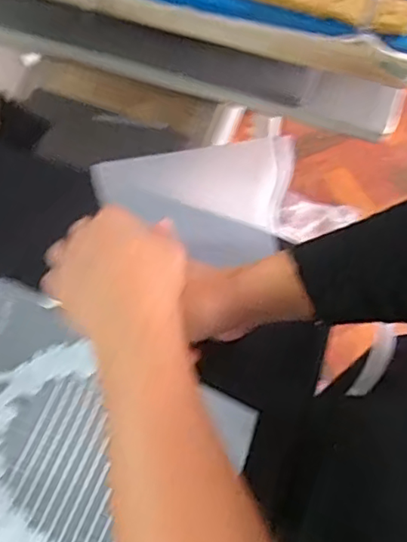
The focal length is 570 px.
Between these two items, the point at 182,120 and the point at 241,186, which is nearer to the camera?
the point at 241,186

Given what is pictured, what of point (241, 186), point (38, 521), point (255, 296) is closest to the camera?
point (255, 296)

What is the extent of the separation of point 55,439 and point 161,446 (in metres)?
0.21

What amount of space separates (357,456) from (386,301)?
19.5 cm

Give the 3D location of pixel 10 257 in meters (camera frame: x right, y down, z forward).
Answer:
(-0.182, -0.014, 0.543)

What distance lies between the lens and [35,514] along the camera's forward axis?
0.48 meters

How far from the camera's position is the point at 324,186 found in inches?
60.98

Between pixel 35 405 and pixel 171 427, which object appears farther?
pixel 35 405

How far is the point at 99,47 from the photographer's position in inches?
26.06

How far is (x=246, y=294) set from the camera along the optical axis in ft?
1.40

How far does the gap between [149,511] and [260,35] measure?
403mm

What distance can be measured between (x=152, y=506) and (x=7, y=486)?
235mm

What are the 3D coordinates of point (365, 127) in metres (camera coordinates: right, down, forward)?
(0.177, -0.158, 0.607)

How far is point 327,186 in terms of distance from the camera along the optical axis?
1.55 meters

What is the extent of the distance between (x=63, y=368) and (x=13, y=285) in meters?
0.09

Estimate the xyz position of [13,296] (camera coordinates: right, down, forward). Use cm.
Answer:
(-17.8, 2.2, 54.3)

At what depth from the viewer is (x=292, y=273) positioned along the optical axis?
427mm

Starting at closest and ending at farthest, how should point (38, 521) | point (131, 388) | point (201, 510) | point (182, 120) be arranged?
point (201, 510), point (131, 388), point (38, 521), point (182, 120)

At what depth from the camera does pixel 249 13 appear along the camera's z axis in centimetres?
49.4

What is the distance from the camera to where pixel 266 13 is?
19.23 inches

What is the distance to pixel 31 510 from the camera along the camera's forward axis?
48.4cm

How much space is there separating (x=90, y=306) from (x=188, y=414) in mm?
94

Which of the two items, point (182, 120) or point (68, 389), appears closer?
point (68, 389)
